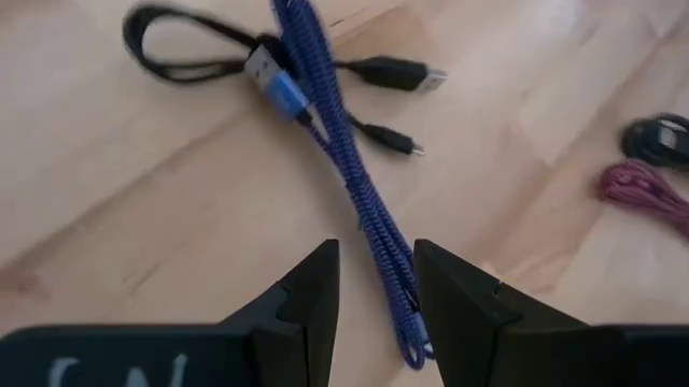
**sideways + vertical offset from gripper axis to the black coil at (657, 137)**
20.3 cm right, 1.3 cm up

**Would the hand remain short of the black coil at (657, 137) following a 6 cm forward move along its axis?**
yep

